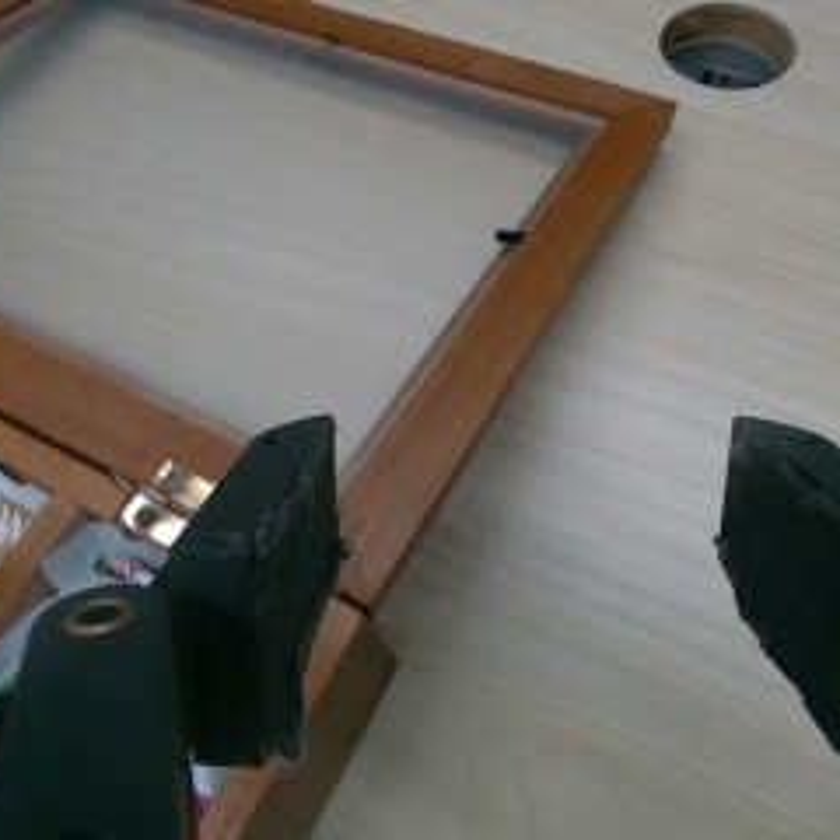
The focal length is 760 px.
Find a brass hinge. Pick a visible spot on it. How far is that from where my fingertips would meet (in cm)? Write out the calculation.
Where the fingertips would meet: pixel (524, 463), depth ≈ 11.2 cm
Brass hinge: pixel (159, 512), depth ≈ 15.2 cm
Forward = object depth − fingertip depth = 15.2 − 11.2 = 4.0 cm
Right of the fingertips ≈ -7.0 cm
Down from the fingertips ≈ 1.2 cm
Distance = √(forward² + right² + down²) = √(4.0² + (-7.0)² + 1.2²) = 8.2 cm
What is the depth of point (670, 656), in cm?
18.4
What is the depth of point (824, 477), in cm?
8.2
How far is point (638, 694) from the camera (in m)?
0.180
